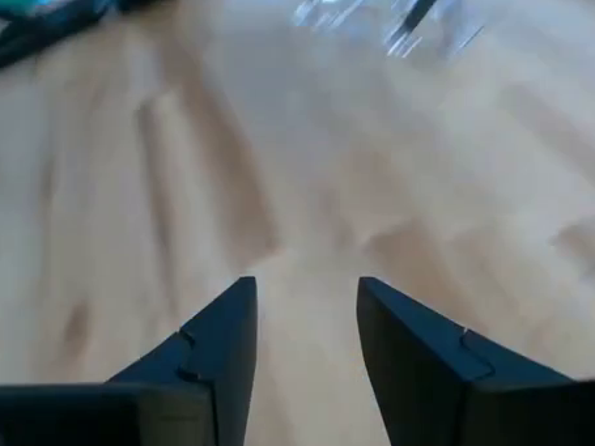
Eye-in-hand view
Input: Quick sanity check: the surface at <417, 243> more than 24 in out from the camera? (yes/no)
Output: No.
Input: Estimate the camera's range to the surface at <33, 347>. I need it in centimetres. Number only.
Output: 27.6
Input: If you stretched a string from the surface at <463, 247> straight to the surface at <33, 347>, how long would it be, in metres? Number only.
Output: 0.283
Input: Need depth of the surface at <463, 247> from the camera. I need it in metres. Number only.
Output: 0.244
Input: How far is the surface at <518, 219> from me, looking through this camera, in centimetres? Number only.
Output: 24.6
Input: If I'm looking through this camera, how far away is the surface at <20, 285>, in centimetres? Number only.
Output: 31.0
